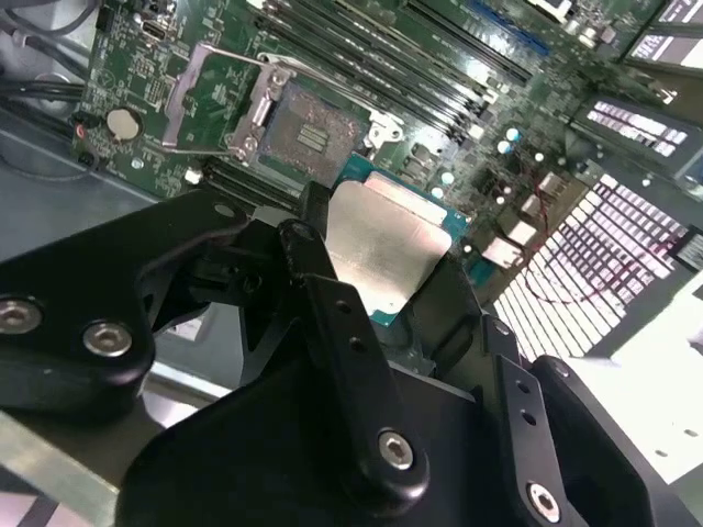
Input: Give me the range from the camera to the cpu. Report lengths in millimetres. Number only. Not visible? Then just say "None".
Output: 143
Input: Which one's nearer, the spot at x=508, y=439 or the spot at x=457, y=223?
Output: spot at x=508, y=439
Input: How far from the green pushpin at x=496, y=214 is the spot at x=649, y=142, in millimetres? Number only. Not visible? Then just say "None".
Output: None
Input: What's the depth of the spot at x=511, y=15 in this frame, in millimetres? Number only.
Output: 231
